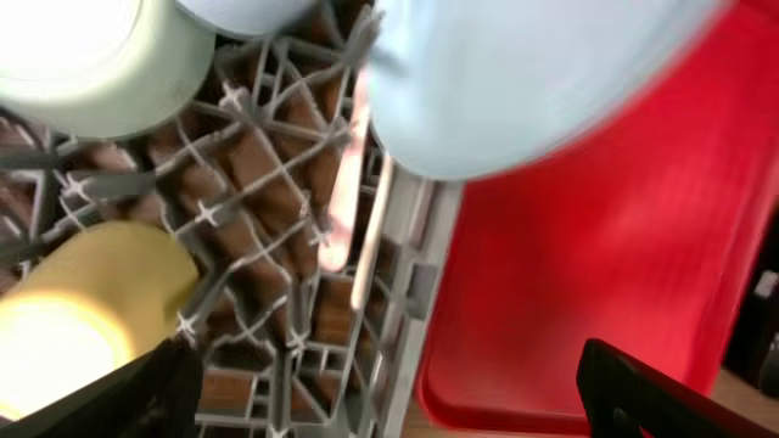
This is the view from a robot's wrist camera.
Depth-wise, along the approach, the red tray @ (606, 237) lies in front of the fingers by 23 centimeters.
Right now, the yellow cup @ (88, 314) is 12 centimeters from the gripper tips.
With respect to the gripper tips, the lateral displacement of the red tray @ (606, 237) is 19 centimeters right.
